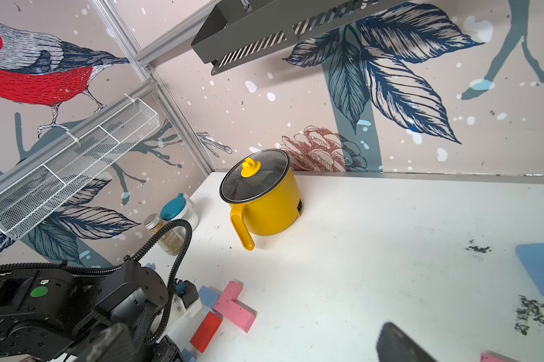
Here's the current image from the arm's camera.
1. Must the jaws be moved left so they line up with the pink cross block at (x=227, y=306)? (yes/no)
yes
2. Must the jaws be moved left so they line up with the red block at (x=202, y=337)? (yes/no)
yes
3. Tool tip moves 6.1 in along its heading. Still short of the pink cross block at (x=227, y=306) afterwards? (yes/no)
yes
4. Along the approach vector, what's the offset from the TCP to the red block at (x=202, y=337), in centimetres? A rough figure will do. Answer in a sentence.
Ignoring sideways offset, the red block at (x=202, y=337) is ahead of the fingertips along the gripper's axis by 24 cm.
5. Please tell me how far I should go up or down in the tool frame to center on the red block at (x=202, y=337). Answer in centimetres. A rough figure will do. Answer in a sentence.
In the gripper's frame, the vertical correction needed to align with the red block at (x=202, y=337) is 34 cm down.
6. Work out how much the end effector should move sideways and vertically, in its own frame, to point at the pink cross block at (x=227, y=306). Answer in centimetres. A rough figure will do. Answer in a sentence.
In the end effector's frame, pointing the fingers straight at the pink cross block at (x=227, y=306) calls for a shift of 5 cm left and 31 cm down.
